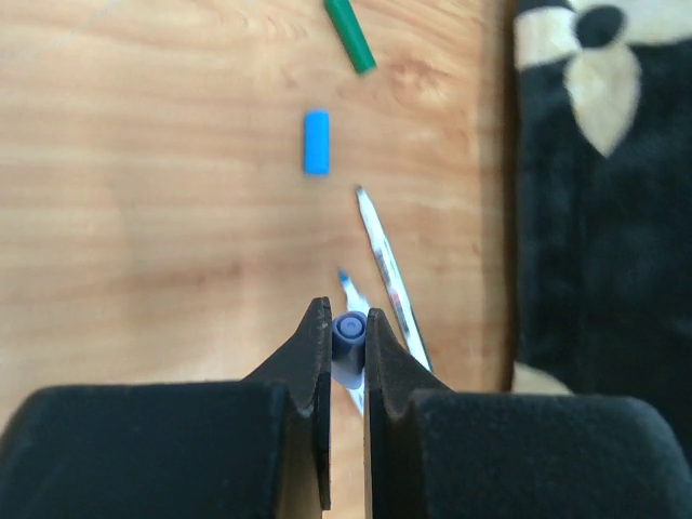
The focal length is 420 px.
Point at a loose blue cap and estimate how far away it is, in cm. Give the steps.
Pixel: (316, 142)
Edges: (317, 109), (317, 175)
Size in the image = 175 - 109 = 66 px
Physical size: about 3.3 cm
Distance = focal length * physical size / size in the image = 420 * 3.3 / 66 = 21.0 cm
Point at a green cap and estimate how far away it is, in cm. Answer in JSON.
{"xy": [350, 36], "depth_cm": 22.2}
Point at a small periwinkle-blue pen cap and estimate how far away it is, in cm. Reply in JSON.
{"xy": [350, 330], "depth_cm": 11.8}
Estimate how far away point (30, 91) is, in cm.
14.9
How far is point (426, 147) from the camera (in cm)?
26.8
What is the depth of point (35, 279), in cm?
15.2
